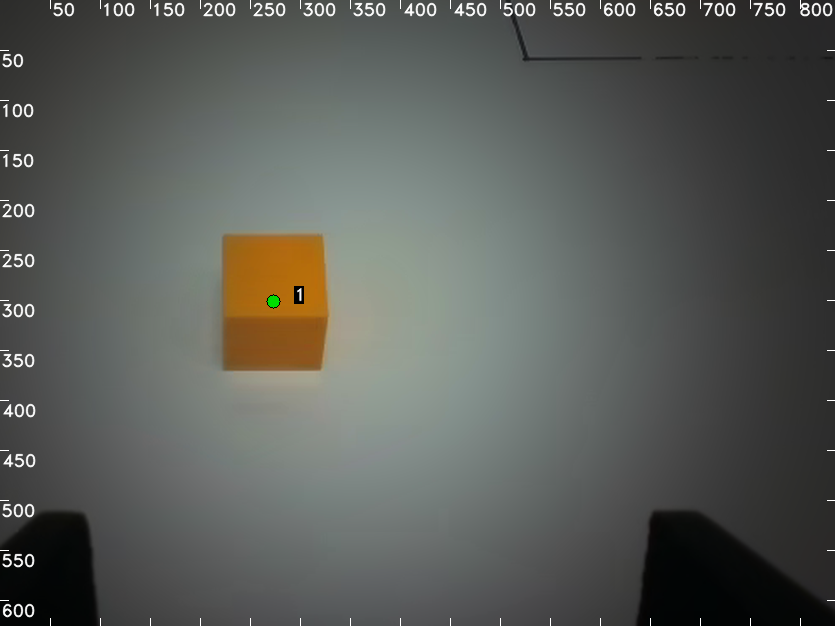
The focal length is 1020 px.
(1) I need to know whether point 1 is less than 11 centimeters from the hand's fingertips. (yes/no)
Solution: no
